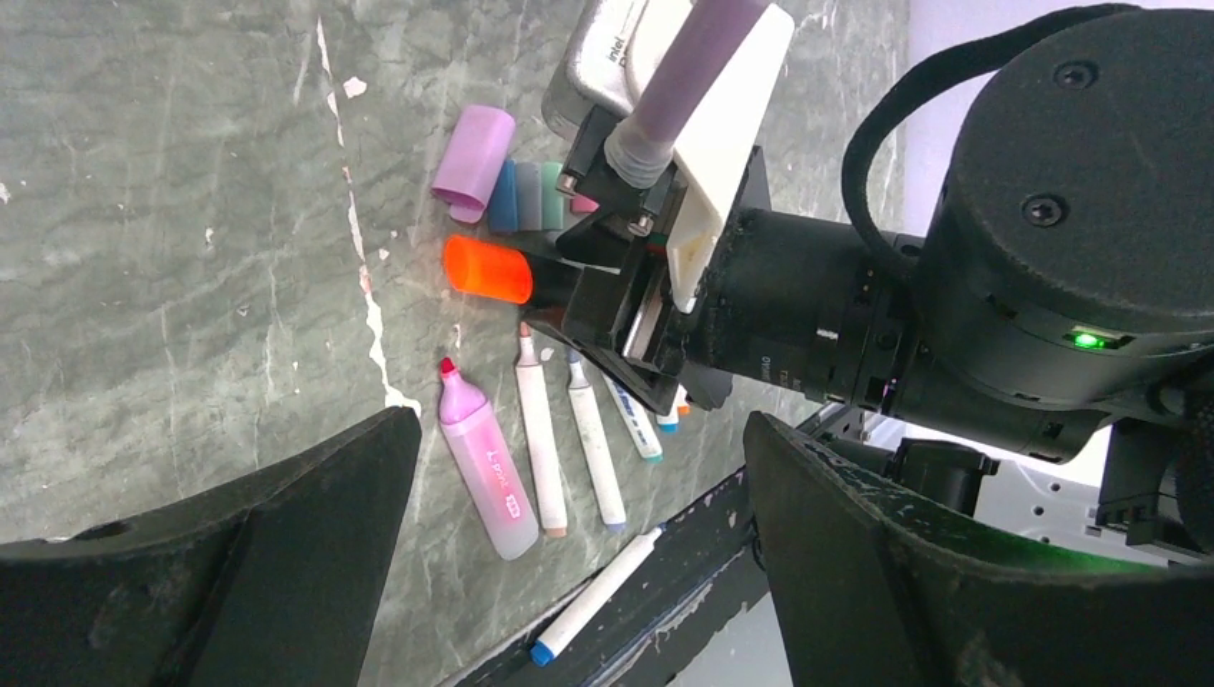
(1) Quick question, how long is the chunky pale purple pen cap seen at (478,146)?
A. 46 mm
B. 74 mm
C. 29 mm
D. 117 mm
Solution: A
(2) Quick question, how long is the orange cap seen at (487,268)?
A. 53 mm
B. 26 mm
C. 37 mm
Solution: C
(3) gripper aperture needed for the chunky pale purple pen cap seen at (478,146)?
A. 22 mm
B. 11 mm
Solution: A
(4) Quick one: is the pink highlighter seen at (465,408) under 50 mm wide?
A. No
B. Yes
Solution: B
